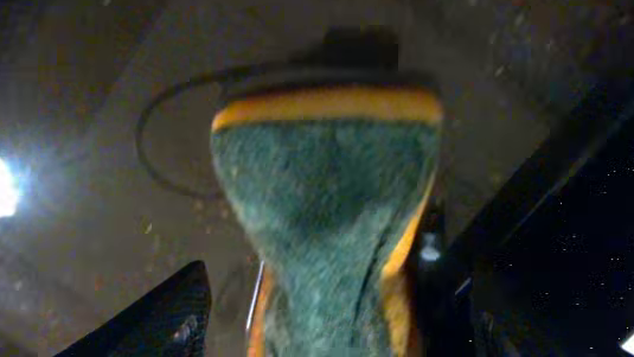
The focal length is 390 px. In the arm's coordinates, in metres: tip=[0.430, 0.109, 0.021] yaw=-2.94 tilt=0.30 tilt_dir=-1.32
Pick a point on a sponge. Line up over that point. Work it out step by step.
Sponge: at (322, 215)
Spot straight below the gripper: (338, 280)
Offset right in the picture ~ -0.003 m
Offset up in the picture ~ 0.018 m
Picture right, in the arm's axes = (cos(yaw), sin(yaw)) = (cos(-2.94), sin(-2.94)) = (-0.980, -0.200)
Picture up, in the arm's axes = (-sin(yaw), cos(yaw)) = (0.200, -0.980)
Move = offset right * picture right + offset up * picture up = -0.003 * (-0.980, -0.200) + 0.018 * (0.200, -0.980) = (0.007, -0.017) m
New position = tip + move = (0.430, 0.109) + (0.007, -0.017) = (0.437, 0.092) m
Length of the move = sqrt(0.007**2 + (-0.017)**2) = 0.018 m
Lined up before moving (within 0.02 m)? 0.018 < 0.02, so yes
